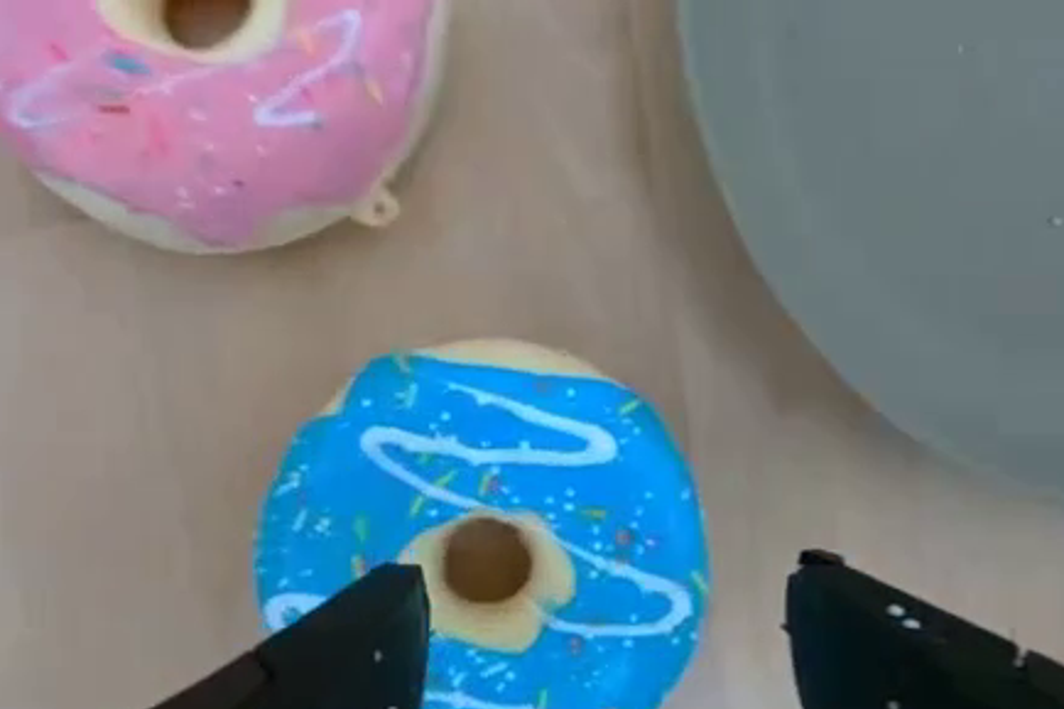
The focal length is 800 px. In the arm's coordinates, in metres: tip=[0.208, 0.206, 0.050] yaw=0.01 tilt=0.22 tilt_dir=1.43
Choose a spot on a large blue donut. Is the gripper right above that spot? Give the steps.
Large blue donut: at (484, 565)
Where the gripper would land: (586, 529)
Gap right in the picture ≈ -0.018 m
Gap up in the picture ≈ -0.010 m
Picture right, in the arm's axes = (cos(yaw), sin(yaw)) = (cos(0.01), sin(0.01)) = (1.000, 0.010)
Picture up, in the arm's axes = (-sin(yaw), cos(yaw)) = (-0.010, 1.000)
Move = gap right × picture right + gap up × picture up = -0.018 × (1.000, 0.010) + (-0.010) × (-0.010, 1.000) = (-0.018, -0.010) m
Goal = tip + move = (0.208, 0.206) + (-0.018, -0.010) = (0.190, 0.196) m
Length of the move = √((-0.018)² + (-0.010)²) = 0.021 m
Lined up (within 0.02 m)? 0.021 ≥ 0.02, so no
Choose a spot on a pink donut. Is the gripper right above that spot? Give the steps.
Pink donut: at (197, 99)
Where the gripper would land: (586, 529)
Gap right in the picture ≈ -0.063 m
Gap up in the picture ≈ 0.070 m
Picture right, in the arm's axes = (cos(yaw), sin(yaw)) = (cos(0.01), sin(0.01)) = (1.000, 0.010)
Picture up, in the arm's axes = (-sin(yaw), cos(yaw)) = (-0.010, 1.000)
Move = gap right × picture right + gap up × picture up = -0.063 × (1.000, 0.010) + 0.070 × (-0.010, 1.000) = (-0.064, 0.069) m
Goal = tip + move = (0.208, 0.206) + (-0.064, 0.069) = (0.144, 0.275) m
Length of the move = √((-0.064)² + 0.069²) = 0.094 m
Lined up (within 0.02 m)? 0.094 ≥ 0.02, so no
